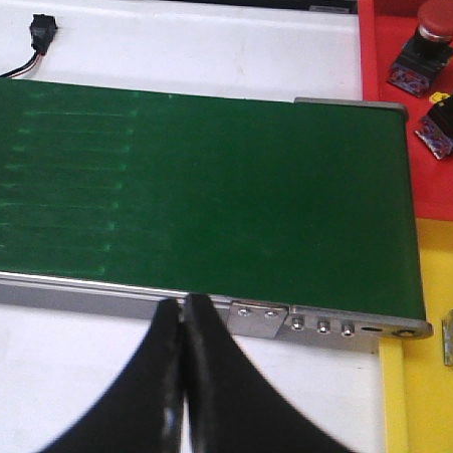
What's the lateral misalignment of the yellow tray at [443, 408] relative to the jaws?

Right 16.5 cm

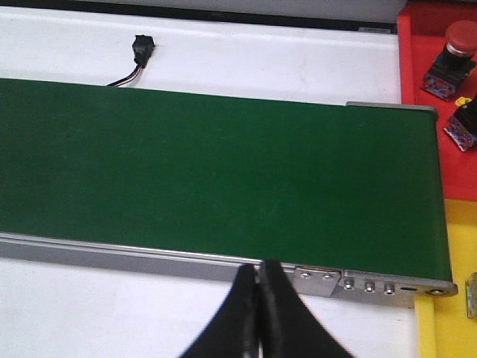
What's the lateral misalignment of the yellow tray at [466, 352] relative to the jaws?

Right 16.3 cm

